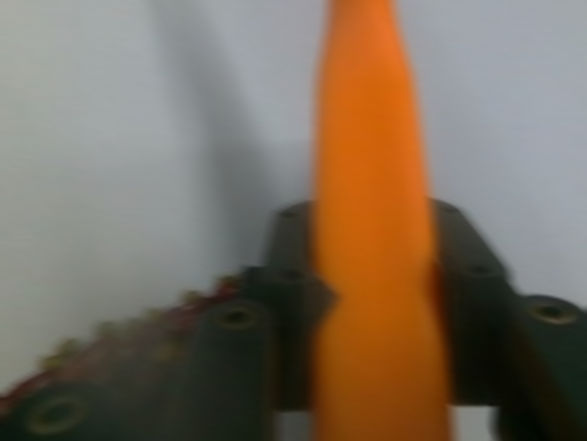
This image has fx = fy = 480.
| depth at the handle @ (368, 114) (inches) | 3.2 |
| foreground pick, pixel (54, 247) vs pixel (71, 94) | pixel (54, 247) |
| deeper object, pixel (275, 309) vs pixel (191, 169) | pixel (191, 169) |
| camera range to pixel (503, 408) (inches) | 2.7 |
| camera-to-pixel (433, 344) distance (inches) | 2.9 |
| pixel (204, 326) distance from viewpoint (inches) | 2.7 |
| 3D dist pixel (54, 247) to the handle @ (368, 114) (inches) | 3.8 |
